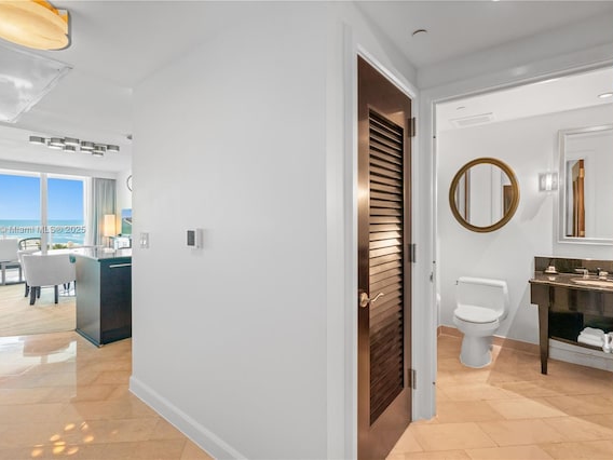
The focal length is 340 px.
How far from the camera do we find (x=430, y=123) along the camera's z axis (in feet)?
7.20

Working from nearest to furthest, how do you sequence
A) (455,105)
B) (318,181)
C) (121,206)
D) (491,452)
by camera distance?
(318,181) < (491,452) < (455,105) < (121,206)

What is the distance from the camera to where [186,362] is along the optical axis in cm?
203

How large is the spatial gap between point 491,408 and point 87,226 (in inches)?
343

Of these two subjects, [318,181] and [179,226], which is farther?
[179,226]

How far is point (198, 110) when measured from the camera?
191cm

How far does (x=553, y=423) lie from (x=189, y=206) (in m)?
2.64

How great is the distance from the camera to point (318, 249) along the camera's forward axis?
4.64 ft

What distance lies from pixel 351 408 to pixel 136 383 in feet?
5.73

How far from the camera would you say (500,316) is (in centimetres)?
315

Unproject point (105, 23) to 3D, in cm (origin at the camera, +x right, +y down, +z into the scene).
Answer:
(-102, -105, 169)

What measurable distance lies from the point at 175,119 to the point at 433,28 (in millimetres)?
1518

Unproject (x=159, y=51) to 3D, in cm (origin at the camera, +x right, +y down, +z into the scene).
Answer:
(-86, -104, 197)

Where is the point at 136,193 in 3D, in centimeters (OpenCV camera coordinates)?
(-122, -26, 241)

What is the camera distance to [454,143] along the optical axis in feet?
12.3

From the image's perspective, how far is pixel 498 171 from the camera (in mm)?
3518

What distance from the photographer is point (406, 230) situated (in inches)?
83.2

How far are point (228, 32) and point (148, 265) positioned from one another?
5.03 ft

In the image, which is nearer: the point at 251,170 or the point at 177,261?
the point at 251,170

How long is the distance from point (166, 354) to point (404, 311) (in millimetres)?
1524

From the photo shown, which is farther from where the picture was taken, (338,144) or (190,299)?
(190,299)

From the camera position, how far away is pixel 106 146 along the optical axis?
4.92 m

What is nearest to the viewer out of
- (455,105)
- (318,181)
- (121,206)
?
(318,181)
